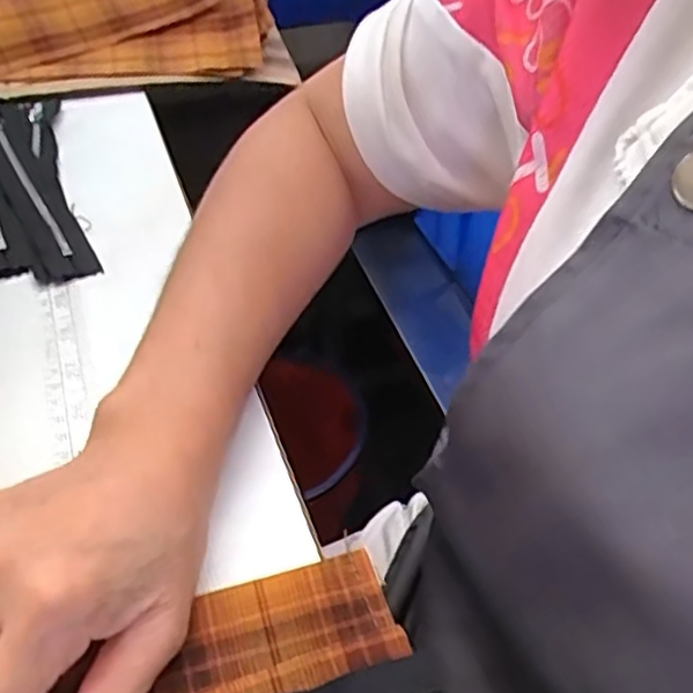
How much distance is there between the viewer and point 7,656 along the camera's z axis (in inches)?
7.44

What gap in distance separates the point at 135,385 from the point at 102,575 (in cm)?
8.5

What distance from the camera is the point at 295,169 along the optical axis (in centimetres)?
34.7

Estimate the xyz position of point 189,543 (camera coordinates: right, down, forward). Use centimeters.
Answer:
(-5.1, 6.4, 23.2)

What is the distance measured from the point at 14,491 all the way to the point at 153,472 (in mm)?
45

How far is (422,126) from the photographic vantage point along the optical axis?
316 millimetres

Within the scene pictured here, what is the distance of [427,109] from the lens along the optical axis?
1.035 ft

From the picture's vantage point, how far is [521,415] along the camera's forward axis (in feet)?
0.717

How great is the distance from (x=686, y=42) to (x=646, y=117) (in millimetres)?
23

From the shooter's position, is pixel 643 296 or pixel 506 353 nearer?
pixel 643 296

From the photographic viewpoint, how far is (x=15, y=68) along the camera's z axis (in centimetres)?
52.9

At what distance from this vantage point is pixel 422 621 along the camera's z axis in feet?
1.128

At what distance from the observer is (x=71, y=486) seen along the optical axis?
23.6cm

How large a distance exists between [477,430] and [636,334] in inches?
2.32

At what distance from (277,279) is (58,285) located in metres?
0.120

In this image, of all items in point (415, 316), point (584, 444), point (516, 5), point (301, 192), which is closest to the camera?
point (584, 444)

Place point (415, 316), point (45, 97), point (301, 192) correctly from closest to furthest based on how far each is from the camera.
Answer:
point (301, 192)
point (45, 97)
point (415, 316)

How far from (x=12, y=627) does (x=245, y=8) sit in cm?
50.2

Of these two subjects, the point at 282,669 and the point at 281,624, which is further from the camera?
the point at 281,624

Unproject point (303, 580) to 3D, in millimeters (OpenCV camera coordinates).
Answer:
(-15, 81, 248)

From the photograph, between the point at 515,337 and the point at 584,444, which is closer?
the point at 584,444

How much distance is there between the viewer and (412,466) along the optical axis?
110.1 cm

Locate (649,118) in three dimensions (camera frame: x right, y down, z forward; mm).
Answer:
(90, -67, 230)
